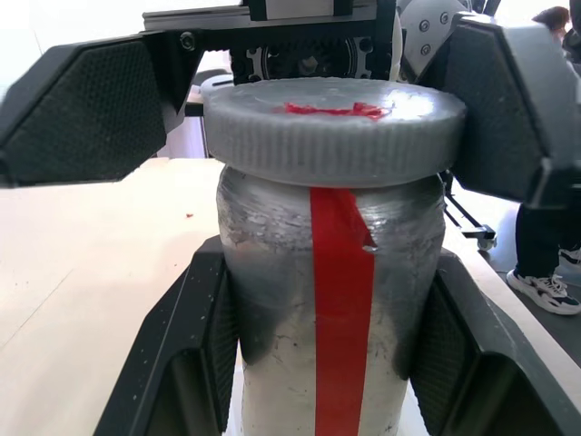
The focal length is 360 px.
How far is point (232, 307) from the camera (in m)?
0.075
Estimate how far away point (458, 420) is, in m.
0.063
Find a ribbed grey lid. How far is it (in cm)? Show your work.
Pixel: (427, 147)
Opposite edges: (205, 129), (459, 136)
Apparent span = √((459 - 205)² + (136 - 129)²) = 254 px
Actual span ≈ 4.3 cm
Depth = focal length × actual span / apparent span = 360 × 4.3 / 254 = 6.1 cm
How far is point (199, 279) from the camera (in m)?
0.070
